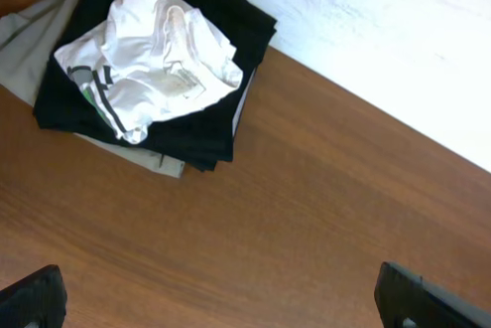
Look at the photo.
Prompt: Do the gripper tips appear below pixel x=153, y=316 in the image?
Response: No.

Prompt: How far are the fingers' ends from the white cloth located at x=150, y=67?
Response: Approximately 36.9 centimetres.

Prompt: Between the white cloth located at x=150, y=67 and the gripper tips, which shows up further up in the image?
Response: The white cloth located at x=150, y=67.

